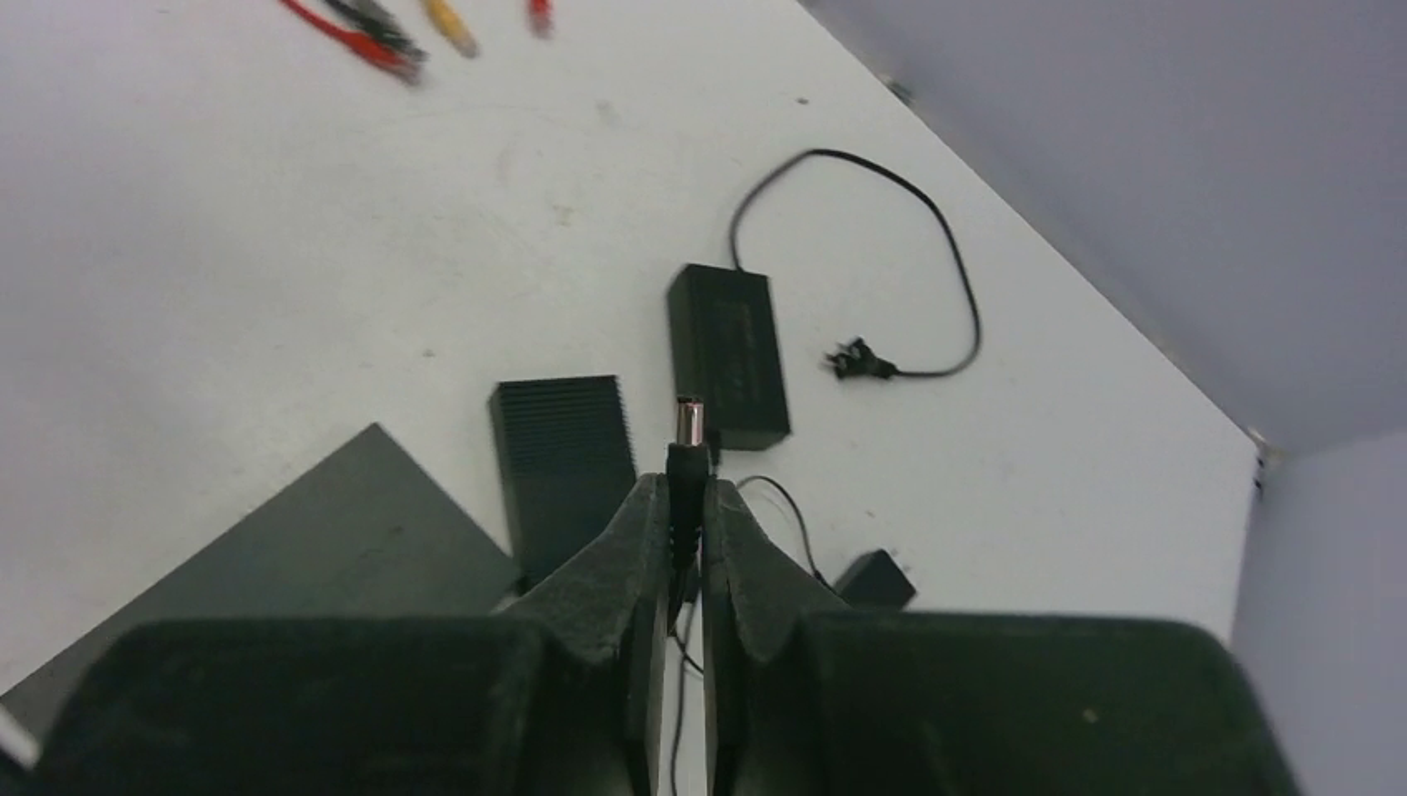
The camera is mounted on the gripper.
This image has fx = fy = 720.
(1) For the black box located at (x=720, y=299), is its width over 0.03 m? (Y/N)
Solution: Y.
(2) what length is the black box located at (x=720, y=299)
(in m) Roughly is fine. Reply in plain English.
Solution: close to 0.11 m
